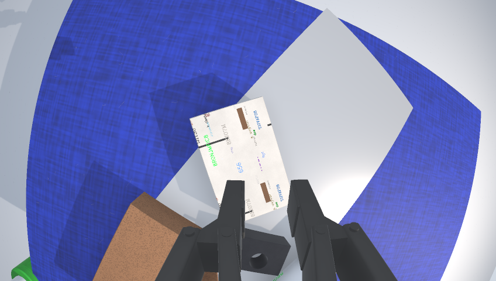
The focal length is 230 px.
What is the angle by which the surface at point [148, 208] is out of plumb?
0 degrees
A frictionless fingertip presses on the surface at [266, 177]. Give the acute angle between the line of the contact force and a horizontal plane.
90 degrees
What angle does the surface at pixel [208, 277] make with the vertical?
0 degrees
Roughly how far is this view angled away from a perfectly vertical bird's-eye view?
9 degrees
